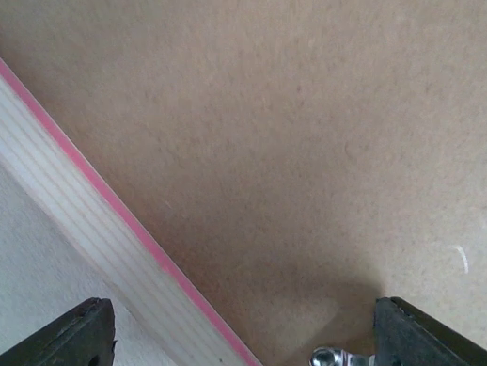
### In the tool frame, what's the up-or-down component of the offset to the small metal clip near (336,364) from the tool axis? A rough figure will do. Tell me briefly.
17 mm down relative to the gripper axis.

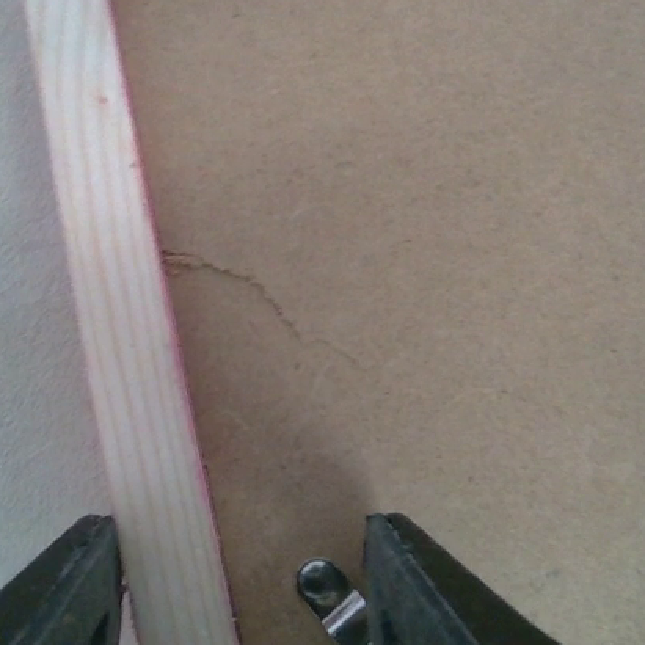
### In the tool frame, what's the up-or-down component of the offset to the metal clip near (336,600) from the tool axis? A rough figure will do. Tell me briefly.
11 mm down relative to the gripper axis.

